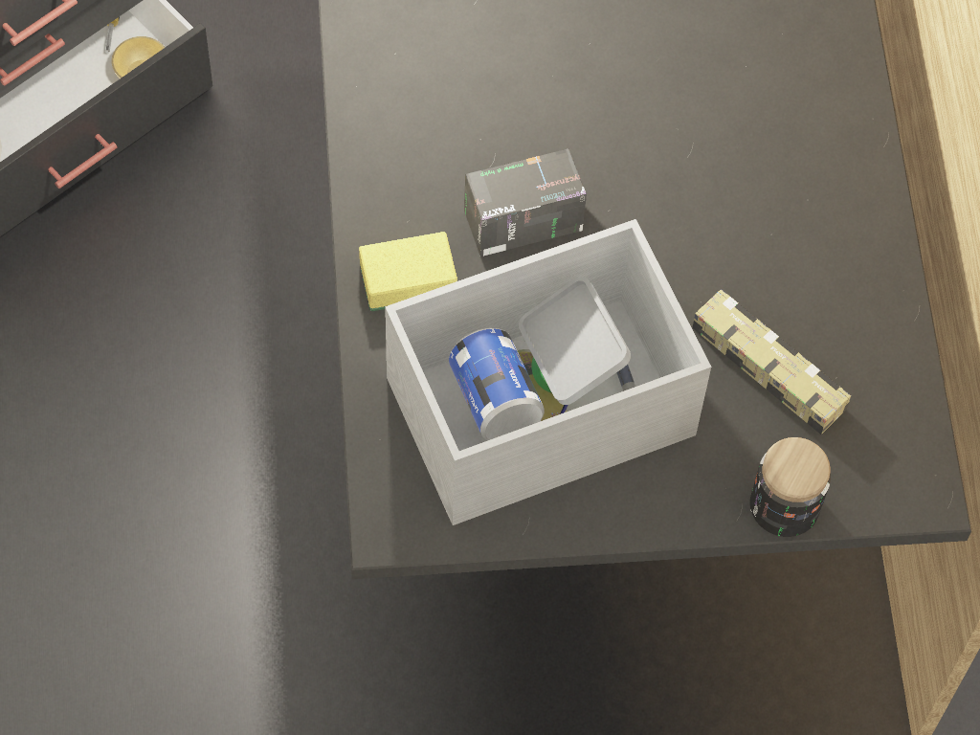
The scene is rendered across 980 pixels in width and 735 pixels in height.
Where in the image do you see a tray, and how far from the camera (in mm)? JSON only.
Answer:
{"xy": [574, 341], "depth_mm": 2772}

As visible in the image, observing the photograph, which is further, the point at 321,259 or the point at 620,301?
the point at 321,259

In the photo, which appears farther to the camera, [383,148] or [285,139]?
[285,139]

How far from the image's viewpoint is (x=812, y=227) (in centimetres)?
300.1

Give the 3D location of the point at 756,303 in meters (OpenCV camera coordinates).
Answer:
(0.313, -0.075, 2.951)

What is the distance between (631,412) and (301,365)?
41.57 inches

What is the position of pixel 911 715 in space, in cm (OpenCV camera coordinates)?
(58.0, 47.8, 345.6)

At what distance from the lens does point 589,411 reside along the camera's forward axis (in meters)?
2.690

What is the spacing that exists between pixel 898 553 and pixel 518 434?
985 mm

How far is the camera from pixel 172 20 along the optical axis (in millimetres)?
3838

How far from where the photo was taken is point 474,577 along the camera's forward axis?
3.553m

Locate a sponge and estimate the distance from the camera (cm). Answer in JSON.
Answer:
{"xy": [405, 268], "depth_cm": 291.4}

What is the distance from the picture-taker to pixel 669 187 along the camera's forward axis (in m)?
3.022

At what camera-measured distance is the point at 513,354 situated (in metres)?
2.751

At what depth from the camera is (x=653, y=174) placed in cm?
302.9

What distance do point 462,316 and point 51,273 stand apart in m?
1.136

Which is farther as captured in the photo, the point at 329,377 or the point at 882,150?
the point at 329,377

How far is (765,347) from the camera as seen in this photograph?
288.2 cm

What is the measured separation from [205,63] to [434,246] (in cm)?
104.3
